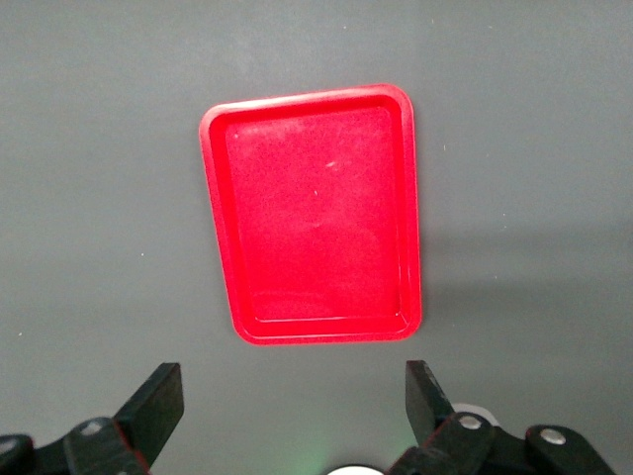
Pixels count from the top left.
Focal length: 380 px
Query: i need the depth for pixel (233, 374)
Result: 60.5cm
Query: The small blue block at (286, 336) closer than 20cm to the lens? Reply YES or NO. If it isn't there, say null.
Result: null
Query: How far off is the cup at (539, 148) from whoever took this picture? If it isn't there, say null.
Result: null
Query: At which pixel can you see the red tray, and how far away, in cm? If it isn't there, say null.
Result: (316, 213), 51.9cm
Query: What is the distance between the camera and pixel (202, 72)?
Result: 48.6cm
